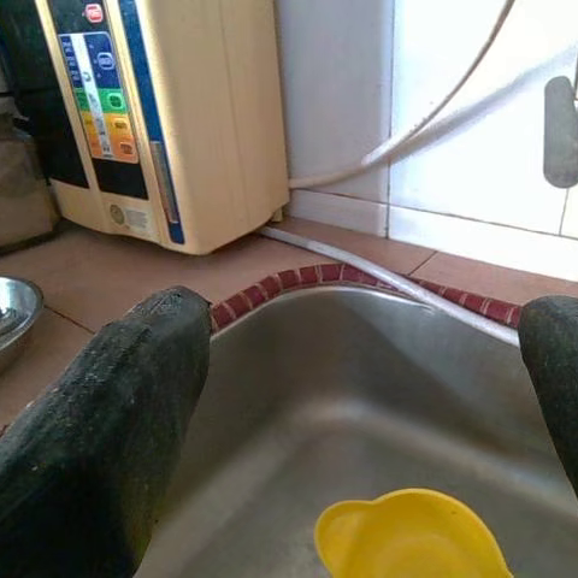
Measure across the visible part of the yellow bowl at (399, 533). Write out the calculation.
Actual size ≈ 11.9 cm
Edges: (316, 533), (490, 533)
Size in the image = 490 - 316 = 174 px
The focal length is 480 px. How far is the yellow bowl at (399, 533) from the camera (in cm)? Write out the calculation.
Distance from the camera = focal length × actual size / size in the image = 480 × 11.9 / 174 = 32.8 cm
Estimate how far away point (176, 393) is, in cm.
7.8
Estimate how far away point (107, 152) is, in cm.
42.5
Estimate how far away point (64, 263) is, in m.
0.47
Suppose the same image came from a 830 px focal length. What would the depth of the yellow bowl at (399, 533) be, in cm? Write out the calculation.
Distance from the camera = focal length × actual size / size in the image = 830 × 11.9 / 174 = 56.8 cm
